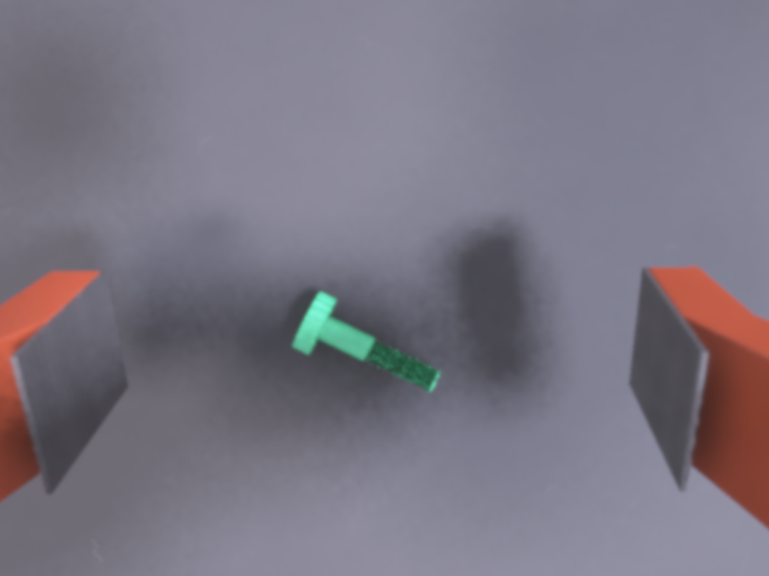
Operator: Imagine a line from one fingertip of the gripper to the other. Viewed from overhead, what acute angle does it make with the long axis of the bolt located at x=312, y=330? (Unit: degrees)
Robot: 27
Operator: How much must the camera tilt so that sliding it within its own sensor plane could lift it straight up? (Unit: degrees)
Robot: 84
